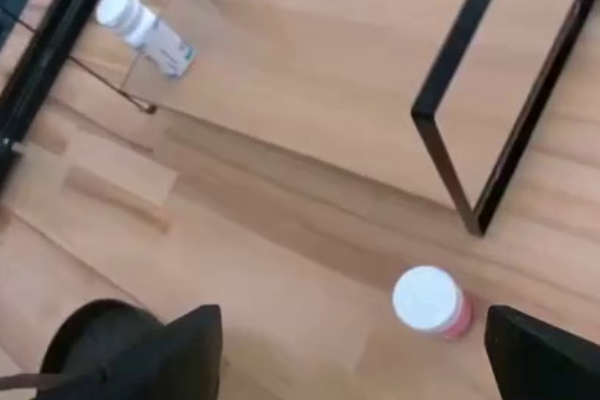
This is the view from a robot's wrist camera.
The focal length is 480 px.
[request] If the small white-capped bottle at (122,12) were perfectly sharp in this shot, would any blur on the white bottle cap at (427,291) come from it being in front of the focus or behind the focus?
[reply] in front of the focus
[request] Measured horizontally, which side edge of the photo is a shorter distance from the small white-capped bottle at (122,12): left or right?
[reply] left
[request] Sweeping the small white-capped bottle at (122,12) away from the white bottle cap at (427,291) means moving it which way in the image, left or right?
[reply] left
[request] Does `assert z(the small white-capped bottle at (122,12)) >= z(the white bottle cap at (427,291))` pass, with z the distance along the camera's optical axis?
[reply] yes
